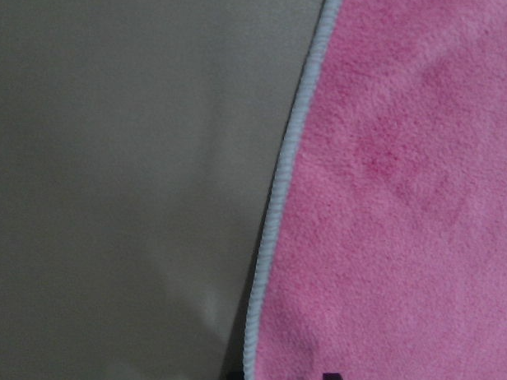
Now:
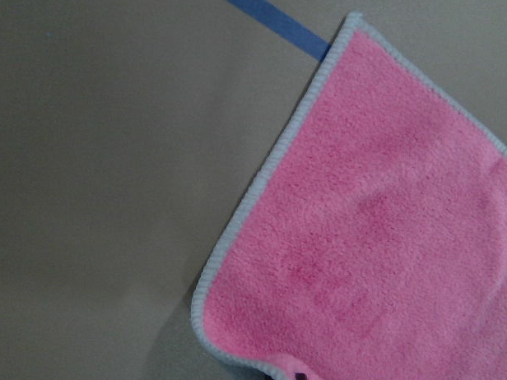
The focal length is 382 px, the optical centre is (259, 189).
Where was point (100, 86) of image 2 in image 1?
out of view
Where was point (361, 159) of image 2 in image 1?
[417, 21]
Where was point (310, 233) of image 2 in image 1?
[378, 118]
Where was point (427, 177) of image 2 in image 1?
[486, 31]
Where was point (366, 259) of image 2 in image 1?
[441, 137]
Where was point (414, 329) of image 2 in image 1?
[499, 205]
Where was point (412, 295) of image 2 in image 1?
[492, 168]
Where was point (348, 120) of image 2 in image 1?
out of view
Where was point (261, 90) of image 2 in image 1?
out of view
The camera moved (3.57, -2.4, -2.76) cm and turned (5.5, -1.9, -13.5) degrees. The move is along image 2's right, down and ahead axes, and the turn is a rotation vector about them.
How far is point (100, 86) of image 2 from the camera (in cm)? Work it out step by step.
Match in image 1: out of view, so can't triangulate
Estimated depth ≈ 15.7 cm
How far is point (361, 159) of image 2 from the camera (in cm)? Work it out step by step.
Match in image 1: (417, 21)
Lens distortion: small
With the camera's turn undone = (417, 21) rotated by (-5.5, 1.9, 13.5) degrees = (457, 102)
Shift in x = 457 - 361 = 96 px
Pixels from centre = 457 - 259 = 198 px
Depth = (focal length · move right - pixels from centre · move ahead) / shift = (382 · 3.57 - 198 · (-2.76)) / 96 = (1363.74 - (-546.48)) / 96 = 1910.22 / 96 = 19.9 cm
